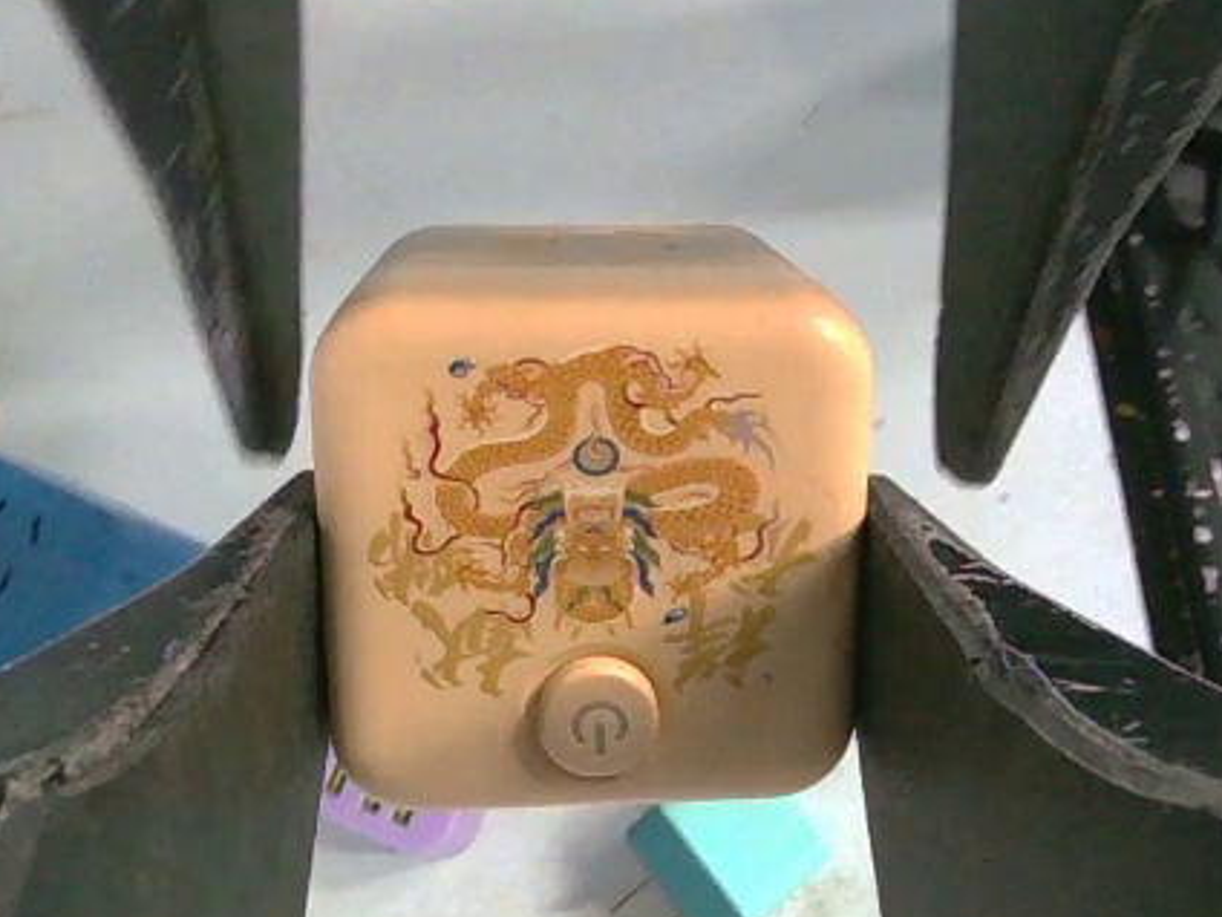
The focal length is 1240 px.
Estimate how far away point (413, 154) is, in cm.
45.8
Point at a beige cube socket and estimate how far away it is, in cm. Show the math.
Pixel: (592, 396)
Edges: (321, 517), (863, 517)
Apparent size = 863 - 321 = 542 px
True size ≈ 5.4 cm
Distance = focal length · true size / apparent size = 1240 · 5.4 / 542 = 12.4 cm
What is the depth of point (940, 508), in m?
0.390
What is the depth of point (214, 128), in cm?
13.1
